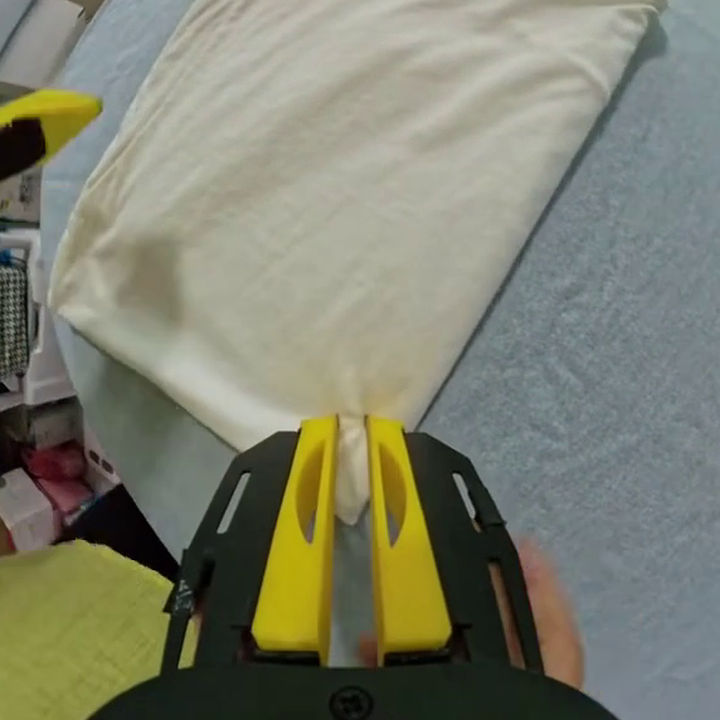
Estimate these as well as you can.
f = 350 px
distance from camera to the spot at pixel (545, 363)	0.227 metres
farthest of the spot at pixel (183, 147) and the spot at pixel (399, 170)	the spot at pixel (183, 147)
true distance the spot at pixel (183, 147) to the spot at pixel (640, 590)	0.559 metres
